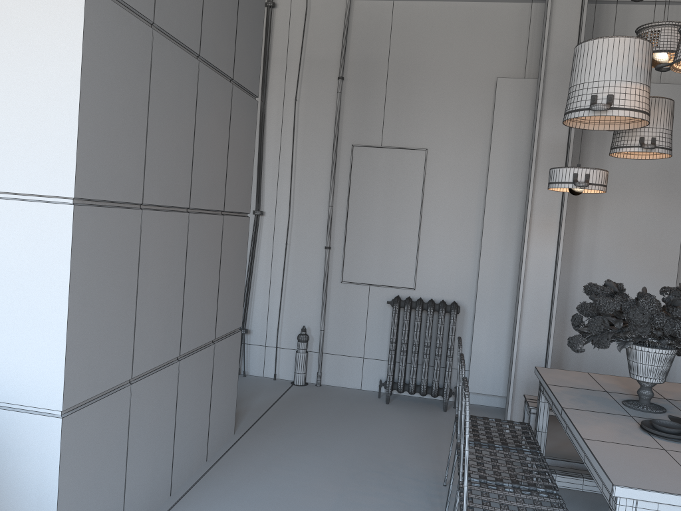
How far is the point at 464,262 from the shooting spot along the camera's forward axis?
553 cm

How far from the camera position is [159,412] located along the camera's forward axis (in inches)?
121

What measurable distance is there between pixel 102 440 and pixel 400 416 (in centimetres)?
296

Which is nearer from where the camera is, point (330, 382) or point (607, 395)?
point (607, 395)

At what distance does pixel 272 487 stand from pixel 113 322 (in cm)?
157

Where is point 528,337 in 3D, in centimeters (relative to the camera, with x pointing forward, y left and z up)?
(485, -155, -68)

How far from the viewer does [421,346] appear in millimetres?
5632

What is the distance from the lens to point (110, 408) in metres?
2.61

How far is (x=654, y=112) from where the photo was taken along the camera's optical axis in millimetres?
3192

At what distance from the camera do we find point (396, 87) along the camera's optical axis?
219 inches

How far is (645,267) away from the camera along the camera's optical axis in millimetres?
5093

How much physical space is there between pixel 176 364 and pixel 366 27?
381 centimetres

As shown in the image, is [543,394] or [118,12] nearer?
[118,12]

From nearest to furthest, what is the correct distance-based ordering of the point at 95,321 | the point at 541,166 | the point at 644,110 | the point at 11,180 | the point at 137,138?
1. the point at 11,180
2. the point at 95,321
3. the point at 137,138
4. the point at 644,110
5. the point at 541,166

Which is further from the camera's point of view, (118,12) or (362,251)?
(362,251)

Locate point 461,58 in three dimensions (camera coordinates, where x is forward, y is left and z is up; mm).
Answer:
(5457, -1117, 1818)

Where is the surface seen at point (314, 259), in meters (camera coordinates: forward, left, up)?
(5.78, 0.26, -0.04)

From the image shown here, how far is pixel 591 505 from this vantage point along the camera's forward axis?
3.63 metres

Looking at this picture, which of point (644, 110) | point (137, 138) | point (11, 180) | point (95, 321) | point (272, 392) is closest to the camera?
point (11, 180)

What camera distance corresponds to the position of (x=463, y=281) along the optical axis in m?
5.54

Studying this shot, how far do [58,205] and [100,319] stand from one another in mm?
511

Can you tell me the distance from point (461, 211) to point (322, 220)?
4.36 ft

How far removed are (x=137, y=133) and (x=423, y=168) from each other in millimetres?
3393
